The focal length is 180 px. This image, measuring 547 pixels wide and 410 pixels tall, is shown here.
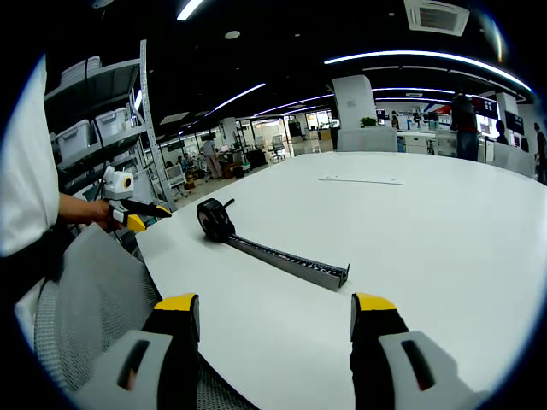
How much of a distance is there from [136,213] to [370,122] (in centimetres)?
375.6

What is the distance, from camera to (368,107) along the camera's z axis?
4.03m

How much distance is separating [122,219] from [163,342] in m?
0.33

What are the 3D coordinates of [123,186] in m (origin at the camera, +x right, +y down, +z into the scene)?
(-0.361, -0.056, 0.309)

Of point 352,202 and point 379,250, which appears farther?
point 352,202

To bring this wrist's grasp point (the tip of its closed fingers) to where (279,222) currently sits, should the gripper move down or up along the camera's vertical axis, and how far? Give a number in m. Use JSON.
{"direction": "up", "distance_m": 0.035}

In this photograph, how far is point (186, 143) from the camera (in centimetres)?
498.4

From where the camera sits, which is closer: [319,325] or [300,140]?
[319,325]

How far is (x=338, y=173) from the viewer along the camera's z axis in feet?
2.11

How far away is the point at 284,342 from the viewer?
147mm

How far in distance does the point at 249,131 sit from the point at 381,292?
565.7 cm

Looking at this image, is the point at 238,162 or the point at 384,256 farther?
the point at 238,162

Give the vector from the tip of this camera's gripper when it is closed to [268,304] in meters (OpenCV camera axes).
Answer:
(-0.014, 0.054, 0.075)

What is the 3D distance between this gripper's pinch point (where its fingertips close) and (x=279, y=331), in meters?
0.08

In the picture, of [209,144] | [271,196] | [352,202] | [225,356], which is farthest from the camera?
[209,144]

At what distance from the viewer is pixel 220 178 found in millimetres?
5018

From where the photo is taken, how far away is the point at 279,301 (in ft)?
0.66

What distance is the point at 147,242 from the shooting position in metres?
0.45

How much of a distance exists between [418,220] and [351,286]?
0.21 meters

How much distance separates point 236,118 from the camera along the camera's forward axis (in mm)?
5068

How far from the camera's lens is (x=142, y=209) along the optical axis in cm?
35.7

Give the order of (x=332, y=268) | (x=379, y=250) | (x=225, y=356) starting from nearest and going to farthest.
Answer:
(x=225, y=356), (x=332, y=268), (x=379, y=250)

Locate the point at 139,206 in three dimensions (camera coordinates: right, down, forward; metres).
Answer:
(-0.339, -0.010, 0.353)

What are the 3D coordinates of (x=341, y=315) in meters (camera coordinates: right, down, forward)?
(0.070, 0.114, 0.162)

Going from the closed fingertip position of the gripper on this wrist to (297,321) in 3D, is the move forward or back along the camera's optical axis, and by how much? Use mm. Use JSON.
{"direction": "forward", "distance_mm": 44}

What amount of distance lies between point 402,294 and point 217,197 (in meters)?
0.67

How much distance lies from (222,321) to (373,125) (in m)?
3.75
